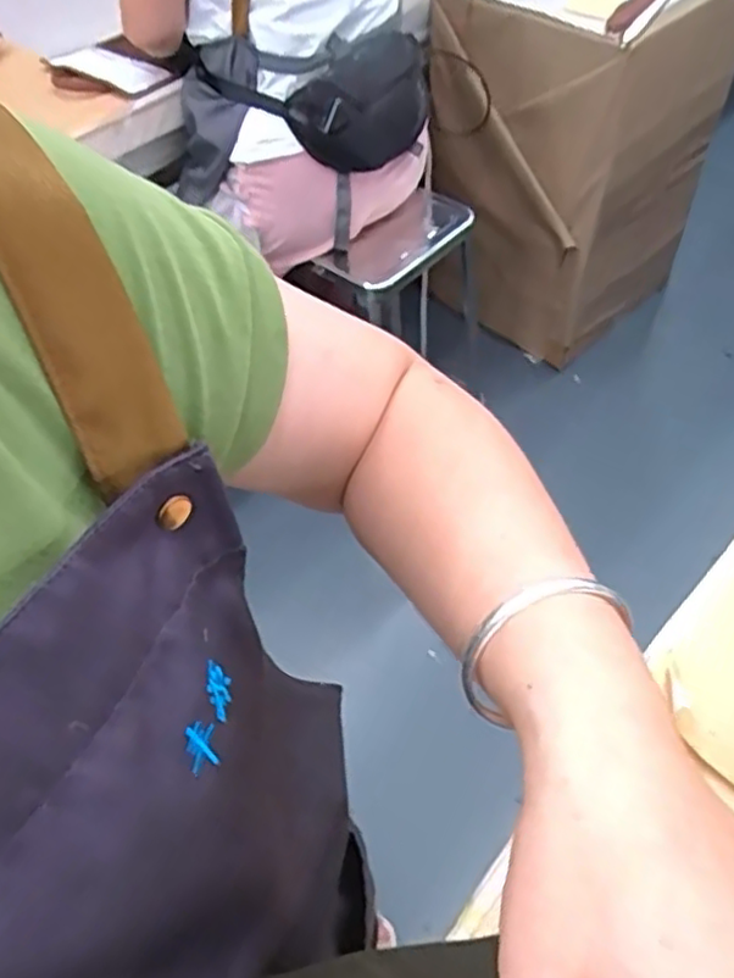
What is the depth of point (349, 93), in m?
1.10
